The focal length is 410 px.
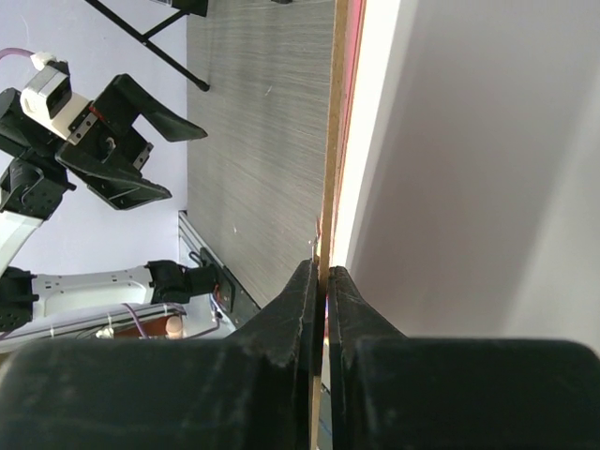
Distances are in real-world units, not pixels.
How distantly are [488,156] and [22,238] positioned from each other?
0.630 metres

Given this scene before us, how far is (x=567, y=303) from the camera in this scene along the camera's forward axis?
27.0 cm

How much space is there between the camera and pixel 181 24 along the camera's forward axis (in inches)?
37.52

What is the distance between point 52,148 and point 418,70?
455 mm

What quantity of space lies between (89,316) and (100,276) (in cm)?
35.5

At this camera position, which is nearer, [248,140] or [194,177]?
[248,140]

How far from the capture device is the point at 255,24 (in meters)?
0.632

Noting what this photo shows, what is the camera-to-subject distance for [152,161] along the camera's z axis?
3.516 feet

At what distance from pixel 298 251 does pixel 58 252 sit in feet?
2.484

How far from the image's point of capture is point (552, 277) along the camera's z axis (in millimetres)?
278

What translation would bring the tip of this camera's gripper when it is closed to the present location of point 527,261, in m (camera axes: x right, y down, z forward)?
(0.163, 0.010, 0.144)

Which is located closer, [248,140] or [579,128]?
[579,128]

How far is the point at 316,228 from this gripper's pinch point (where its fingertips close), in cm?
39.8

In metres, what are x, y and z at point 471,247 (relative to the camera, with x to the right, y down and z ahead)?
(0.146, 0.020, 0.335)

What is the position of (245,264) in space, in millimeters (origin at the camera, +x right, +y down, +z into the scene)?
(-102, 76, 779)

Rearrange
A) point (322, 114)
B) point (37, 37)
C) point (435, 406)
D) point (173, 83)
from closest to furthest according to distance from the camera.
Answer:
1. point (435, 406)
2. point (322, 114)
3. point (37, 37)
4. point (173, 83)

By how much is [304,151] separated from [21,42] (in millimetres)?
690

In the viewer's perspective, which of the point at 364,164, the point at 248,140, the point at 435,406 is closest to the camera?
the point at 435,406

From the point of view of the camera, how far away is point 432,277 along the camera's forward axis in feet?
1.236

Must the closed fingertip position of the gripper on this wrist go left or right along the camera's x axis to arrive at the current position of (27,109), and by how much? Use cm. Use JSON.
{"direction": "left", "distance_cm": 30.4}

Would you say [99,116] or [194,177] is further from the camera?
[194,177]

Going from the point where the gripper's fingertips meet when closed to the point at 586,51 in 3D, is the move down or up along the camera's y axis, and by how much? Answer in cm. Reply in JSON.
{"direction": "up", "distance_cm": 12.8}

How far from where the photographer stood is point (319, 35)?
489 mm

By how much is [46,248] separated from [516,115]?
1091 mm

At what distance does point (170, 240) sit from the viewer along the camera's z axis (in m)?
1.193

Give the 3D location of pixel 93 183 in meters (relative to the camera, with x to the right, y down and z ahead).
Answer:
(-0.240, -0.049, 0.491)

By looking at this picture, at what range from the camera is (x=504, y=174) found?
0.301 m
